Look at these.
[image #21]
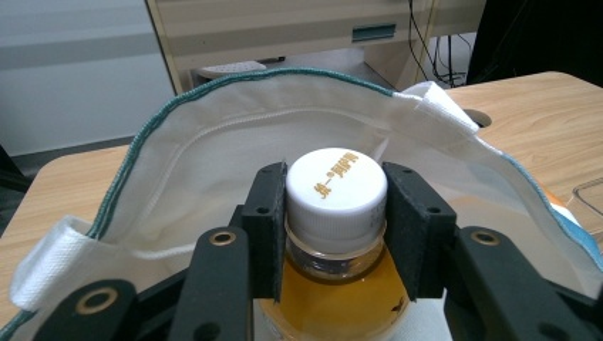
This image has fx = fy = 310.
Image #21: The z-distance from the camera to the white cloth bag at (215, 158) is 15.5 centimetres.
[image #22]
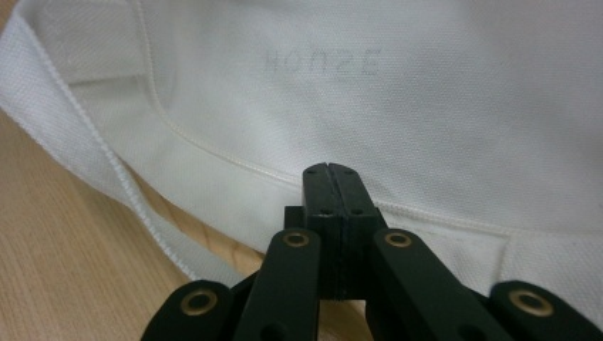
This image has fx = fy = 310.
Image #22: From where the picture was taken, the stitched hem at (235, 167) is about 13.5 centimetres away.
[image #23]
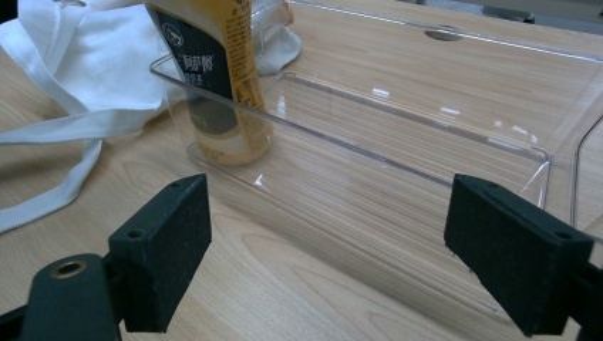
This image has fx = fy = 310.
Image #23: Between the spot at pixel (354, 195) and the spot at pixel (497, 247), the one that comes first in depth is the spot at pixel (497, 247).
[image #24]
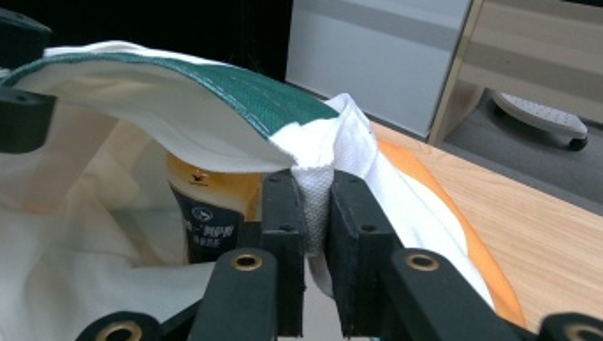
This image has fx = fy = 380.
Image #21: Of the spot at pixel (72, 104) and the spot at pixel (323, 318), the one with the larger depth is the spot at pixel (72, 104).
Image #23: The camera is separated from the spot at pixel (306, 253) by 19.1 centimetres.
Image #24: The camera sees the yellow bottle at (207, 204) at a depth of 21.8 centimetres.
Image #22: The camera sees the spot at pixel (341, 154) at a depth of 12.0 centimetres.
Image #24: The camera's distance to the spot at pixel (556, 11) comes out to 114.9 centimetres.
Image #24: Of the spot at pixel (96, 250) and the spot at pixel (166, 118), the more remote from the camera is the spot at pixel (96, 250).
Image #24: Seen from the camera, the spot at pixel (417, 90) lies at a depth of 146.9 centimetres.
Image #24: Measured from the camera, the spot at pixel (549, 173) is 152.5 centimetres away.
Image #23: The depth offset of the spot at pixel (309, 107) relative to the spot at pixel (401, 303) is 13.2 centimetres.
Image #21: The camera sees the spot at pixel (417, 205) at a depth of 7.5 centimetres.
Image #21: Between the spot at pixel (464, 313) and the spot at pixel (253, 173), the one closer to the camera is the spot at pixel (464, 313).
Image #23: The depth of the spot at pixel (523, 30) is 40.5 centimetres.
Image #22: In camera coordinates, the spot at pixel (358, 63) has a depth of 10.7 centimetres.
